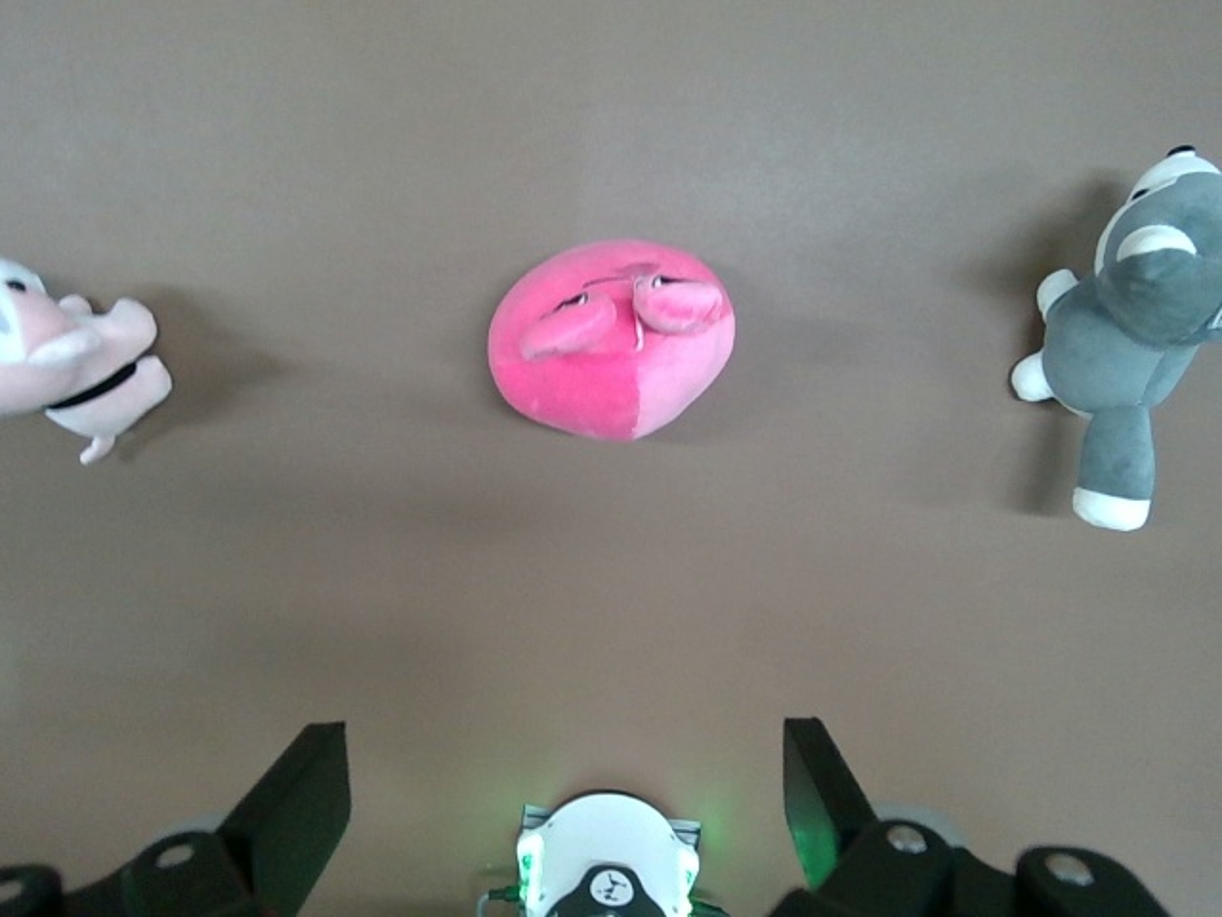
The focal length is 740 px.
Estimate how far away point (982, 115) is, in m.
0.594
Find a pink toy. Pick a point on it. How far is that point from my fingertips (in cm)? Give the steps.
Where the fingertips would meet: at (566, 730), depth ≈ 16.4 cm
Pink toy: at (613, 335), depth ≈ 49.0 cm
Forward = object depth − fingertip depth = 49.0 − 16.4 = 32.6 cm
Right of the fingertips ≈ 1.0 cm
Down from the fingertips ≈ -14.3 cm
Total distance = √(forward² + right² + down²) = √(32.6² + 1.0² + (-14.3)²) = 35.6 cm
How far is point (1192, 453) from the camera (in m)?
0.658
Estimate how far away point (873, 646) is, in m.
0.710
